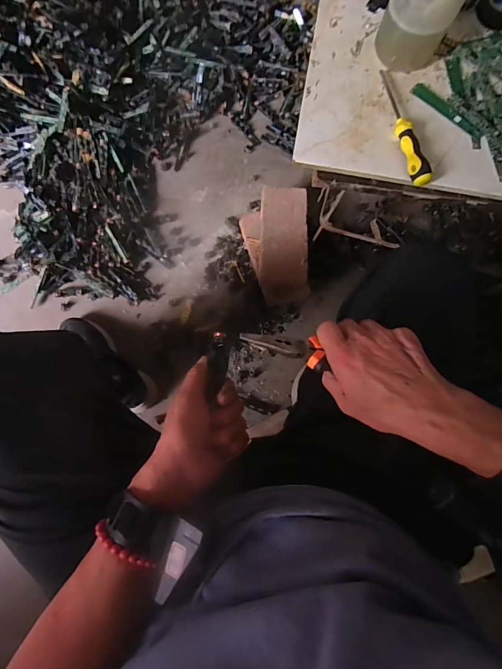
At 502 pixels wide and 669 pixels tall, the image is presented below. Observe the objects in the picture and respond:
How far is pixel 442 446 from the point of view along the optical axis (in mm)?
297

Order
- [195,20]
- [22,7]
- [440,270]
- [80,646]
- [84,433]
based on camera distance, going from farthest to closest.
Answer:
[195,20], [22,7], [440,270], [84,433], [80,646]

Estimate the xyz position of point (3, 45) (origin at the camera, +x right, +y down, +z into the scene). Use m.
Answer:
(-0.517, -0.604, 0.711)

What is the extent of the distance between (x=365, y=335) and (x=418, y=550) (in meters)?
0.19

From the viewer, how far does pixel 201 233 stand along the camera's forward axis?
0.84m

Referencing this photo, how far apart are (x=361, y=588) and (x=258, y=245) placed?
0.66m

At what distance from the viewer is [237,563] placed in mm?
307

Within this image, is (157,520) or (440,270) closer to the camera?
(157,520)

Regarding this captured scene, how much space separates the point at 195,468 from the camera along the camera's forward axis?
326 millimetres

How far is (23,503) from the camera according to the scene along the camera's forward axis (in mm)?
342

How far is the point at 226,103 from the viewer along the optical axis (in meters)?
0.87

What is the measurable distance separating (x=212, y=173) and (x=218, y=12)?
0.41m

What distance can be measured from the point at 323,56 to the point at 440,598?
1.863 feet

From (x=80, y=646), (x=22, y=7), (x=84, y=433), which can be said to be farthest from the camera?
(x=22, y=7)

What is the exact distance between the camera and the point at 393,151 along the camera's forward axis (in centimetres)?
42.7

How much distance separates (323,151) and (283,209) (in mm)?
365

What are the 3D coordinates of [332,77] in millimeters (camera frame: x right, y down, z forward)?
(99, -316, 439)

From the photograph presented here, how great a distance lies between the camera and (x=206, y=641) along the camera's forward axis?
0.865ft

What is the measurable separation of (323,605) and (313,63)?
1.797ft

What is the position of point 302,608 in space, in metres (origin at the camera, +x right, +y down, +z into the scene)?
(0.034, 0.187, 0.267)

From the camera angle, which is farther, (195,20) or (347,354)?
(195,20)

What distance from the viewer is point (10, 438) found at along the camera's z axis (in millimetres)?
344

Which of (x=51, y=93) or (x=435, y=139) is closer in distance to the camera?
(x=435, y=139)
